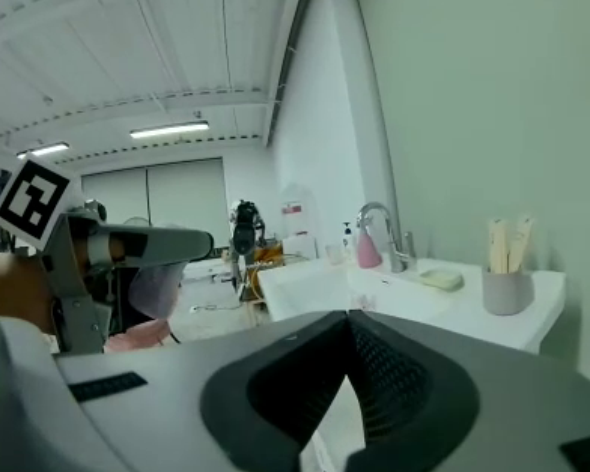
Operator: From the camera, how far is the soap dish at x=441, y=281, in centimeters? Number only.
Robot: 53.9
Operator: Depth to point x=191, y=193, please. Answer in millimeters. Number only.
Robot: 5258
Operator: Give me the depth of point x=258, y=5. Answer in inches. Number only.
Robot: 59.1
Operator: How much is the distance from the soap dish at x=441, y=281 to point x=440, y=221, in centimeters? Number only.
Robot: 32.9
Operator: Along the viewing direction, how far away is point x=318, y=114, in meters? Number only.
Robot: 1.508
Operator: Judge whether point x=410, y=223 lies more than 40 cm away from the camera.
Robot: Yes.
